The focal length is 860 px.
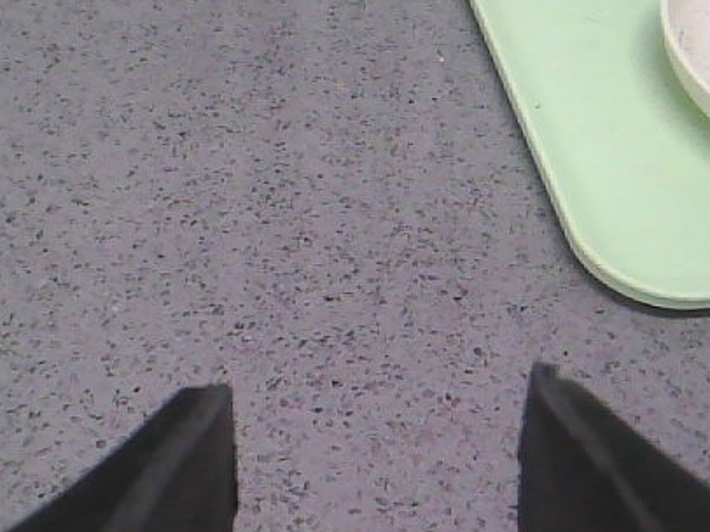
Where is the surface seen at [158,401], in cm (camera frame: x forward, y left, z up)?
(26.3, 5.9, -4.1)

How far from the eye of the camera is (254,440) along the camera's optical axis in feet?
0.84

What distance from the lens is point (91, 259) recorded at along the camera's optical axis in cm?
29.7

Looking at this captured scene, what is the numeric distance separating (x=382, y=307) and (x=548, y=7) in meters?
0.21

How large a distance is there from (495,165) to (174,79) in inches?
5.55

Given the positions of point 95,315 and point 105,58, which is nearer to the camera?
point 95,315

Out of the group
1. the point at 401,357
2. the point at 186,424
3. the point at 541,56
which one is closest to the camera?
the point at 186,424

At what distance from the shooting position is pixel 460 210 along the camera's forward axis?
12.76 inches

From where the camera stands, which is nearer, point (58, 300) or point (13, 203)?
point (58, 300)

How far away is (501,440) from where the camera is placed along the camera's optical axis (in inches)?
10.27

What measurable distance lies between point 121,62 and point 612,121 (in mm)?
213

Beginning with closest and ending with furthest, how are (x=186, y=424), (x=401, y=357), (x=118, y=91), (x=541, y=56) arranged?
(x=186, y=424), (x=401, y=357), (x=118, y=91), (x=541, y=56)

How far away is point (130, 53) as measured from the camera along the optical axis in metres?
0.38

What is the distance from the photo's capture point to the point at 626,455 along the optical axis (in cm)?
9.4

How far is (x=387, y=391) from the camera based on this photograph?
26.9 centimetres

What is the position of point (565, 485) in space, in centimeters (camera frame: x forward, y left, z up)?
(10.1, -2.5, -2.6)

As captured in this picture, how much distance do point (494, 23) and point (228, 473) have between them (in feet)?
1.09

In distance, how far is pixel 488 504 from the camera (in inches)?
9.72

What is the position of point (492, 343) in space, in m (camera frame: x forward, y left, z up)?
(0.284, -0.046, -0.026)

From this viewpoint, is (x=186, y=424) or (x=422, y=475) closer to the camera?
(x=186, y=424)

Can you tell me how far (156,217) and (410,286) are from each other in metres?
0.10

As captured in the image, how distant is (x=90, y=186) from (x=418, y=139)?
0.425 feet

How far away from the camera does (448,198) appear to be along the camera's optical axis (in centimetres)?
32.8
